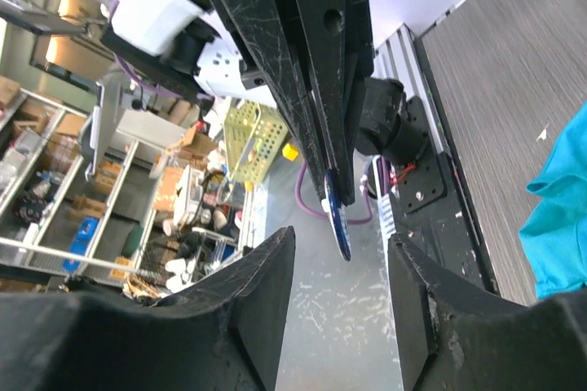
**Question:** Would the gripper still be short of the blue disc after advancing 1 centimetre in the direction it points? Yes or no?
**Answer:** yes

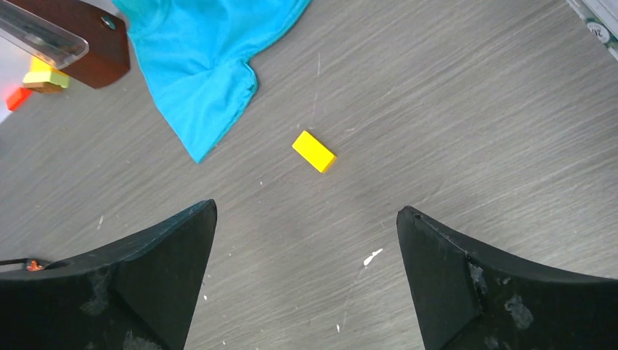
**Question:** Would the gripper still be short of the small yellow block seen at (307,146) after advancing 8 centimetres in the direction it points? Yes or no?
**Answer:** yes

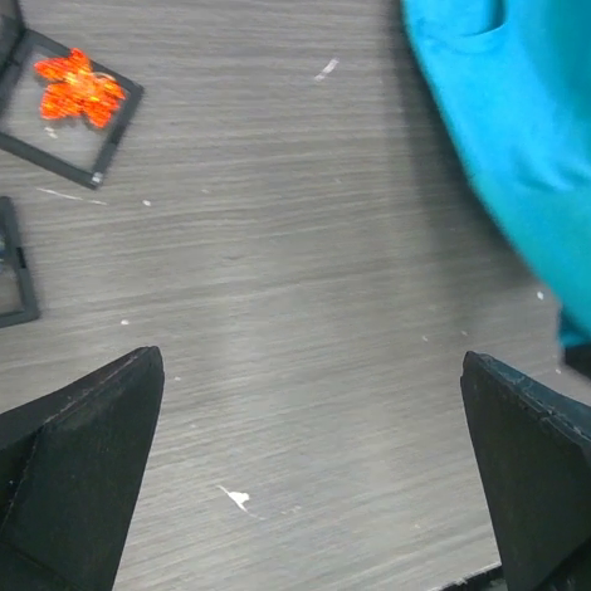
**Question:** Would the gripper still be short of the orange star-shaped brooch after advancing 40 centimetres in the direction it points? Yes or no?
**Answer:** no

